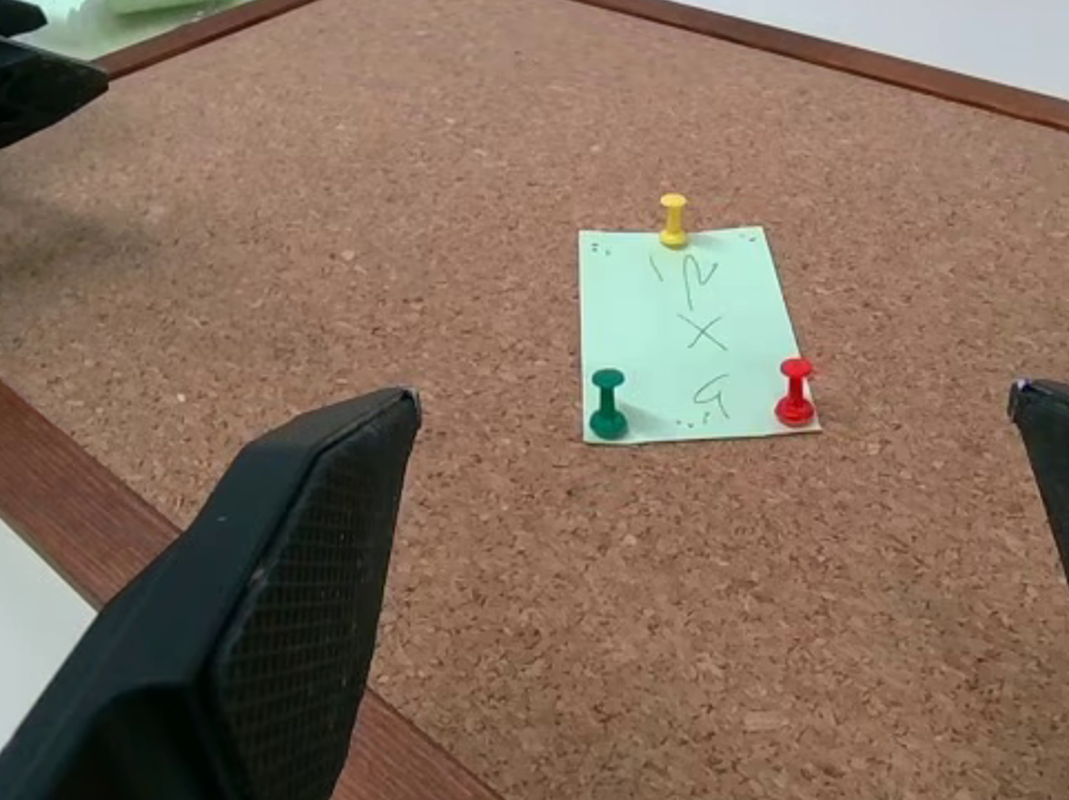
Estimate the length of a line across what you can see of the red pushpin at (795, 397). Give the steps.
Actual span ≈ 1.5 cm
Edge pixels: (795, 357), (795, 426)
Span in the image = 426 − 357 = 69 px
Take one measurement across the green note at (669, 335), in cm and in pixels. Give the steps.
Actual span ≈ 5.0 cm
Edge pixels: (581, 338), (792, 332)
Span in the image = √((792 − 581)² + (338 − 332)²) = 211 px
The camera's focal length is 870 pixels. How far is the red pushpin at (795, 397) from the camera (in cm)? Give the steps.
Distance = focal length × actual span ÷ span in the image = 870 × 1.5 ÷ 69 = 18.9 cm
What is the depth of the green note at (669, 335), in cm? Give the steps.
Distance = focal length × actual span ÷ span in the image = 870 × 5.0 ÷ 211 = 20.6 cm
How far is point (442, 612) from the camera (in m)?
0.15
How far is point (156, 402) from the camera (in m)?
0.19
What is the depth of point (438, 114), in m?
0.29
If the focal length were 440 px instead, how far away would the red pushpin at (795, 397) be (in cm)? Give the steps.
Distance = focal length × actual span ÷ span in the image = 440 × 1.5 ÷ 69 = 9.6 cm
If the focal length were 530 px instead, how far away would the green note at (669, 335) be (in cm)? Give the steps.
Distance = focal length × actual span ÷ span in the image = 530 × 5.0 ÷ 211 = 12.6 cm
